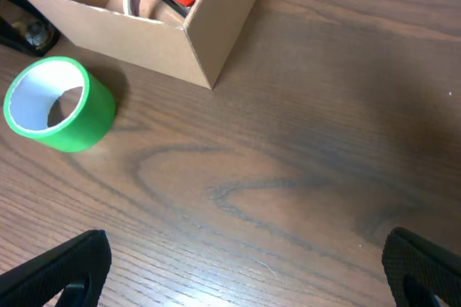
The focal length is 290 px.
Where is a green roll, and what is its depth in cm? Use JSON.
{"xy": [56, 75], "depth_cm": 30.8}
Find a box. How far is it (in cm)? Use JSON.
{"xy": [182, 52], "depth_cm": 26.0}
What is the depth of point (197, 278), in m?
0.260
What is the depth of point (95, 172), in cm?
30.2
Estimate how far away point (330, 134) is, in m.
0.288
